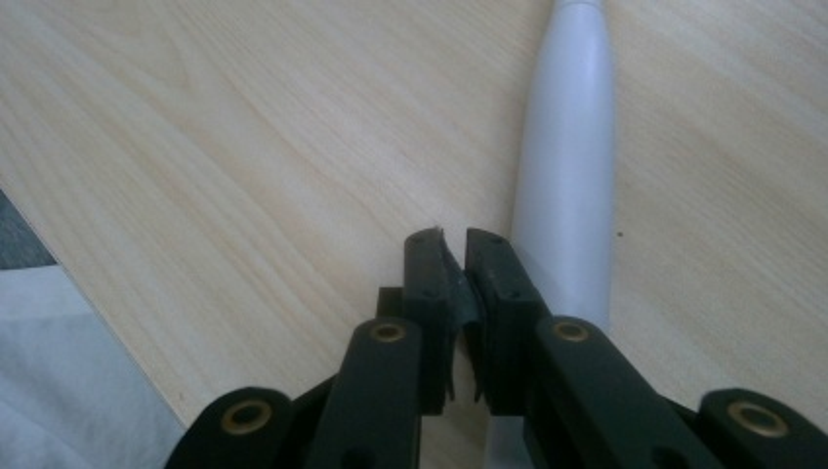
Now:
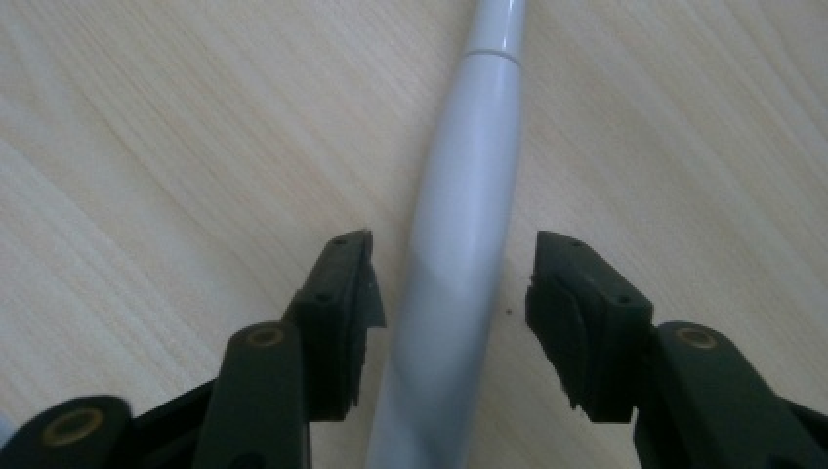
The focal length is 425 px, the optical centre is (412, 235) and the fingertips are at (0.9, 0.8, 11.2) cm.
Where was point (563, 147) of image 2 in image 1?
[649, 97]
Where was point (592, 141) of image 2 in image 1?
[675, 92]
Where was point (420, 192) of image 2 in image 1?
[524, 137]
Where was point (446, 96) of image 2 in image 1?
[539, 47]
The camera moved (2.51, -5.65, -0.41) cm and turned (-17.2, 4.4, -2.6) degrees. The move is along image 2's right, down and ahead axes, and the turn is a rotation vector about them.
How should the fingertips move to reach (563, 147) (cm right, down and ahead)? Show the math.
In image 1: (649, 97)
Lens distortion: small
Without the rotation = (649, 97) rotated by (17.2, -4.4, 2.6) degrees = (650, -42)
Disparity in y = -42 - 147 = -189 px
Pixels from centre = -42 - 235 = -277 px
Depth = (focal length * move down - pixels from centre * move ahead) / disparity = (425 * (-5.65) - (-277) * (-0.41)) / (-189) = (-2401.25 - 113.57) / (-189) = -2514.82 / (-189) = 13.3 cm
Right of the camera = (x - centre x) * depth / focal length = (563 - 412) * 13.3 / 425 = 4.7 cm
Down from the camera = (y - centre y) * depth / focal length = (147 - 235) * 13.3 / 425 = -2.8 cm
Offset = (right, down, depth) - fingertips = (4.7, -2.8, 13.3) - (0.9, 0.8, 11.2) = (3.8, -3.6, 2.1) cm
Is that point where the fingertips would close? no
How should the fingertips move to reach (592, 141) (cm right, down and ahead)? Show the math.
In image 1: (675, 92)
Lens distortion: small
Without the rotation = (675, 92) rotated by (17.2, -4.4, 2.6) degrees = (678, -46)
Disparity in y = -46 - 141 = -187 px
Pixels from centre = -46 - 235 = -281 px
Depth = (focal length * move down - pixels from centre * move ahead) / disparity = (425 * (-5.65) - (-281) * (-0.41)) / (-187) = (-2401.25 - 115.21) / (-187) = -2516.46 / (-187) = 13.5 cm
Right of the camera = (x - centre x) * depth / focal length = (592 - 412) * 13.5 / 425 = 5.7 cm
Down from the camera = (y - centre y) * depth / focal length = (141 - 235) * 13.5 / 425 = -3.0 cm
Offset = (right, down, depth) - fingertips = (5.7, -3.0, 13.5) - (0.9, 0.8, 11.2) = (4.8, -3.8, 2.3) cm
Is that point where the fingertips would close? no
